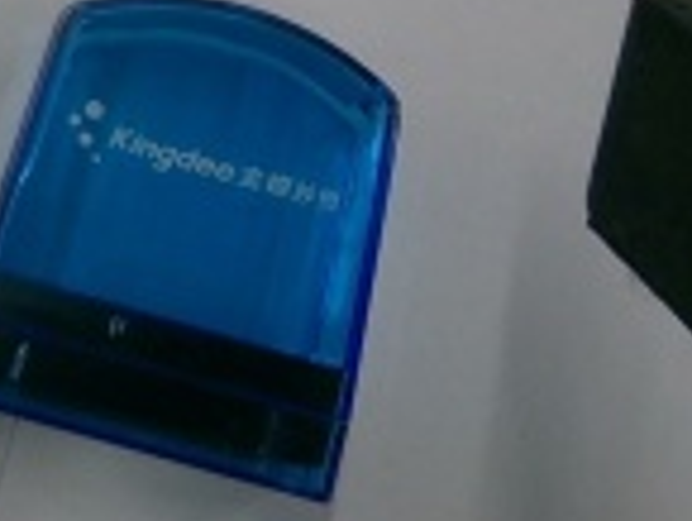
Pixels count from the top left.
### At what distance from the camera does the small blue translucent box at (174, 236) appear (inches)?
Measured from the camera, the small blue translucent box at (174, 236) is 5.1 in away.

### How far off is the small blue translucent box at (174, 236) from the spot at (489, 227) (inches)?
The real-world distance between the spot at (489, 227) and the small blue translucent box at (174, 236) is approximately 2.1 in.

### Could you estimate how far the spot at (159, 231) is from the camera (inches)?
The camera sees the spot at (159, 231) at a depth of 5.1 in.

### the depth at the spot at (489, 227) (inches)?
Relative to the camera, the spot at (489, 227) sits at a depth of 6.5 in.

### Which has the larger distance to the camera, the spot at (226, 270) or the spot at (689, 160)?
From the camera's viewpoint, the farther of the spot at (226, 270) and the spot at (689, 160) is the spot at (226, 270).

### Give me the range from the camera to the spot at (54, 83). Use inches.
The distance from the camera to the spot at (54, 83) is 5.1 in.

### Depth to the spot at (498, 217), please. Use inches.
Measured from the camera, the spot at (498, 217) is 6.5 in away.

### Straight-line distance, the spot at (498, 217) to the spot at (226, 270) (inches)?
The Euclidean distance from the spot at (498, 217) to the spot at (226, 270) measures 2.0 in.

